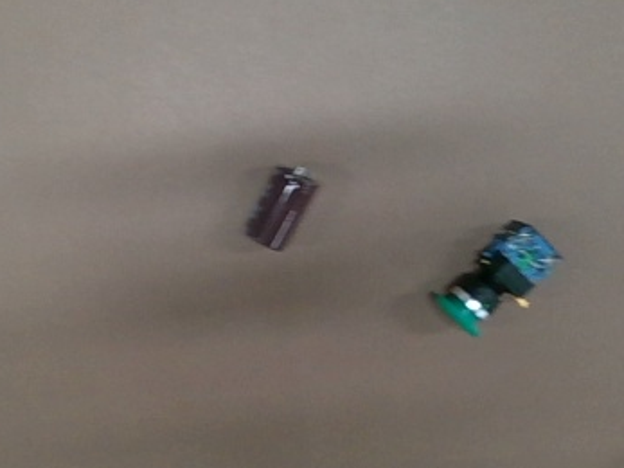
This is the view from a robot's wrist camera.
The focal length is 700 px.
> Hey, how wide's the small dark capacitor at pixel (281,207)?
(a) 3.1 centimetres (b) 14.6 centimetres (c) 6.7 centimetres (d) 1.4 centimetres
a
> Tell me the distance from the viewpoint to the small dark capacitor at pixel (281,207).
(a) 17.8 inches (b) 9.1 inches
a
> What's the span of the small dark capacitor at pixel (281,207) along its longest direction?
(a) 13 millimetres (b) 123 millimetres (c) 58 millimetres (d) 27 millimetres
c
